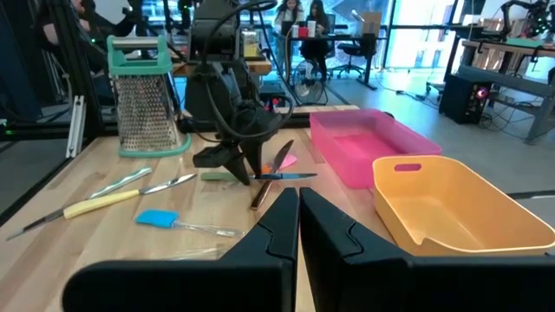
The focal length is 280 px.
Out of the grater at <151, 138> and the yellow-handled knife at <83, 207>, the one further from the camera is the grater.
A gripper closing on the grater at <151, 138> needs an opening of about 11.8 cm.
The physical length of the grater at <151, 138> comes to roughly 24.6 cm.
